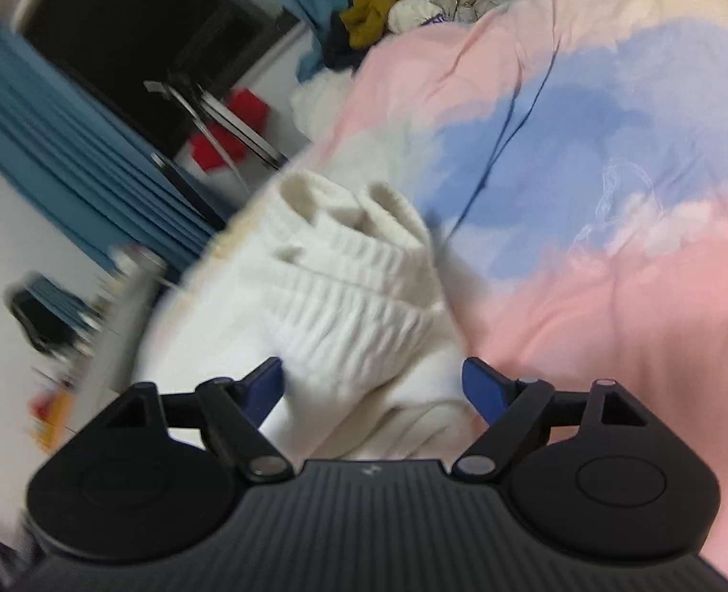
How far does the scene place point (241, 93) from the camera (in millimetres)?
1362

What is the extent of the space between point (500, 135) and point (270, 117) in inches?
60.54

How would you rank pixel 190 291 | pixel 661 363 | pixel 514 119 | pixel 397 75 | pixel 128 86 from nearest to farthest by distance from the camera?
1. pixel 661 363
2. pixel 514 119
3. pixel 397 75
4. pixel 190 291
5. pixel 128 86

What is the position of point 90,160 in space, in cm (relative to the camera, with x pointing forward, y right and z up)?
(143.4, -153.7, 73.7)

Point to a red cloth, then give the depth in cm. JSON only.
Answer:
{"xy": [249, 112], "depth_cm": 138.8}

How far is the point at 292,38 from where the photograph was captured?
1.24 m

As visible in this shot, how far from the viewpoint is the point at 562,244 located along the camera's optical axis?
182 mm

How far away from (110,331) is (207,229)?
0.78 metres

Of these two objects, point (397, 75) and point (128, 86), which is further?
point (128, 86)

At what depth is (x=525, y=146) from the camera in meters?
0.24

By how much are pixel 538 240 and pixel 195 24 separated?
1.94 metres

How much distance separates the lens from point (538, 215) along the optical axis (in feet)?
0.67

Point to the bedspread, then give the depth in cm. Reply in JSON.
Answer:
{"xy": [605, 173], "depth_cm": 18.2}

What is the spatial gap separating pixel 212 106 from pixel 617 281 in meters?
1.45

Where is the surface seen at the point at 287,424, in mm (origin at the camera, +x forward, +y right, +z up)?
(137, -31, -53)

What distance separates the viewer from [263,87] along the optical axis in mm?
1395

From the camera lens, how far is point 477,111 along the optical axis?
0.29 meters

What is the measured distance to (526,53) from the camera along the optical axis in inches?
11.28

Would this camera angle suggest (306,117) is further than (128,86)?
No
